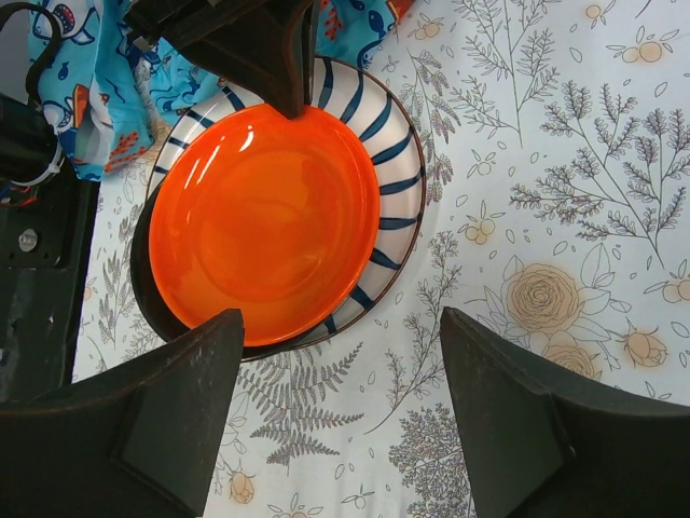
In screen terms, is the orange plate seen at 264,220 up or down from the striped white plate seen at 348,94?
Down.

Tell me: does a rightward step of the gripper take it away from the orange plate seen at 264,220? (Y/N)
Y.

